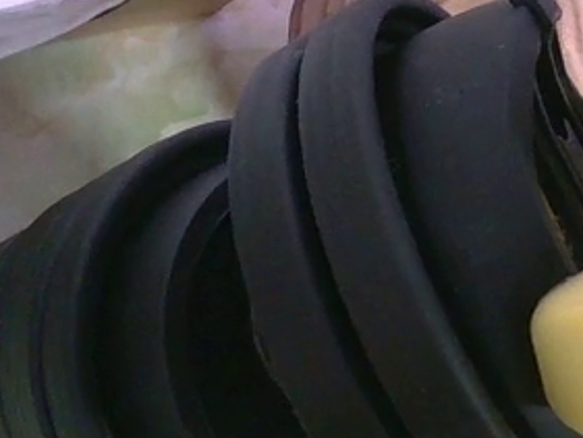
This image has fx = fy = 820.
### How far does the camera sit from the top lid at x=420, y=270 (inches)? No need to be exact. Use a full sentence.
The top lid at x=420, y=270 is at a depth of 3 inches.

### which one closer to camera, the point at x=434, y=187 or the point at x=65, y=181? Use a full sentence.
For the point at x=434, y=187 versus the point at x=65, y=181, closer to the camera is the point at x=434, y=187.

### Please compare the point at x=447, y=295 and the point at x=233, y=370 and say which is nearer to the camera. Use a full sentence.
Of the point at x=447, y=295 and the point at x=233, y=370, the one in front from the camera's view is the point at x=447, y=295.

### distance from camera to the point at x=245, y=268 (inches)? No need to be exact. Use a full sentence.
The point at x=245, y=268 appears at a camera distance of 4 inches.

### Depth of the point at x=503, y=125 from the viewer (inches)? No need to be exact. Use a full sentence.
In this image, the depth of the point at x=503, y=125 is roughly 4 inches.

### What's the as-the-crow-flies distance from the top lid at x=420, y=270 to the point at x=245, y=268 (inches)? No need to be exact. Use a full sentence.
A string stretched from the top lid at x=420, y=270 to the point at x=245, y=268 would measure 1 inch.

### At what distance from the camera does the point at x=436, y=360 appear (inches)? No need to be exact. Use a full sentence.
The point at x=436, y=360 has a depth from the camera of 3 inches.

